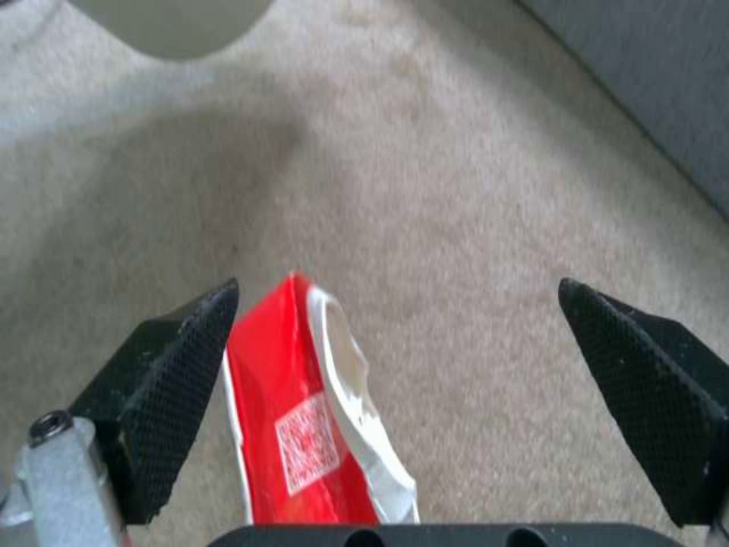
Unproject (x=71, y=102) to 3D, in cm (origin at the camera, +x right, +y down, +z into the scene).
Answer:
(-29.7, -13.0, 37.1)

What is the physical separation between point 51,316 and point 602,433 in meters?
0.367

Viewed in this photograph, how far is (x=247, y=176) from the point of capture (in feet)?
1.092

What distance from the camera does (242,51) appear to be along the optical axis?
0.443 m

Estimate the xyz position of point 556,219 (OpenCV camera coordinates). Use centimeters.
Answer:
(16.8, -3.6, 32.8)

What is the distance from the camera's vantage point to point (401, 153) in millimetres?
364

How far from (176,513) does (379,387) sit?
4.94 inches

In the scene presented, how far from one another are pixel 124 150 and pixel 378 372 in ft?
0.930

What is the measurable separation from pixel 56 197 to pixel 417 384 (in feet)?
1.027

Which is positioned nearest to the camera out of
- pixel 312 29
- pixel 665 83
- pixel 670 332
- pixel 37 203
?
pixel 670 332

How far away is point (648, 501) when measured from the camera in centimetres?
21.6

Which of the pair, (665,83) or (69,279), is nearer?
(69,279)

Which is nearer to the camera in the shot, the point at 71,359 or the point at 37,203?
the point at 71,359

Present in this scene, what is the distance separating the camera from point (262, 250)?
291 millimetres

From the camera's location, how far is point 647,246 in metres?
0.317

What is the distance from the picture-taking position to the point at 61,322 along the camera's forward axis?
0.811 feet

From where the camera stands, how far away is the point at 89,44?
42.6cm

